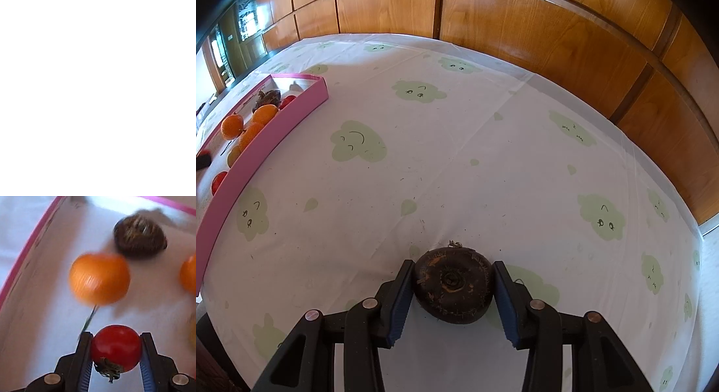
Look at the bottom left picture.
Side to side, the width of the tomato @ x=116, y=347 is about 27 mm.
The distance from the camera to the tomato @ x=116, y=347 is 101 mm.
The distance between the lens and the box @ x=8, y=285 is 126 mm.
